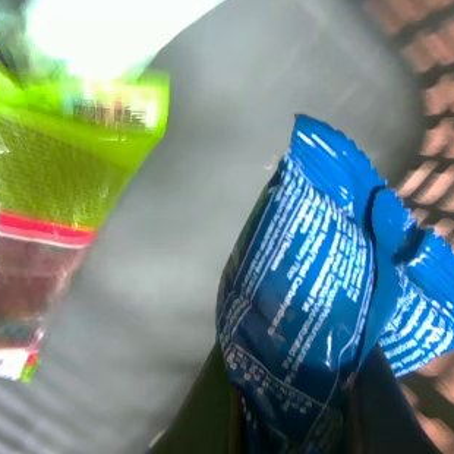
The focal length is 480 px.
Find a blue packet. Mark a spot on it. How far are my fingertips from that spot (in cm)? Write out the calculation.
Where the fingertips would meet: pixel (282, 360), depth ≈ 9.5 cm
Blue packet: pixel (346, 283), depth ≈ 6.3 cm
Ahead = object depth − fingertip depth = 6.3 − 9.5 = -3.2 cm
Right of the fingertips ≈ 0.9 cm
Down from the fingertips ≈ -2.2 cm
Total distance = √(ahead² + right² + down²) = √((-3.2)² + 0.9² + (-2.2)²) = 4.0 cm
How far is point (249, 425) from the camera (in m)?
0.062
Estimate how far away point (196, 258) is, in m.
0.284
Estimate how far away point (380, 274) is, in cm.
6.6
